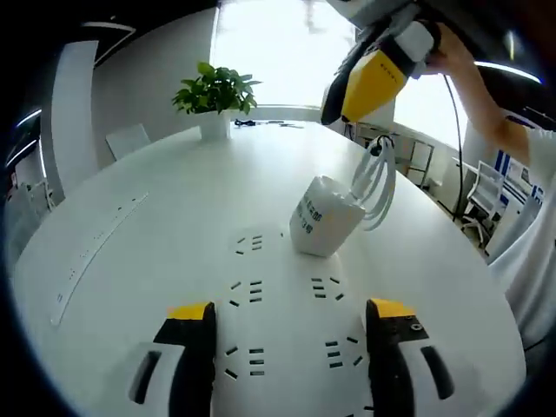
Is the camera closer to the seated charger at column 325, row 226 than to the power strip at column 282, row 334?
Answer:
no
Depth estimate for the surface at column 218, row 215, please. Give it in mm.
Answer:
Estimated at 226 mm.
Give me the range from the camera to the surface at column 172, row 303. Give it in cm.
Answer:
Looks like 11.8 cm.
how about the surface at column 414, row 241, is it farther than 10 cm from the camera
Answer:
yes
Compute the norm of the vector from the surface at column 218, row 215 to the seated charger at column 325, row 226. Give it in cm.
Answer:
Just about 15.6 cm.
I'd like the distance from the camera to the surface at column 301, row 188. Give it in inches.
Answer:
Roughly 11.6 in.
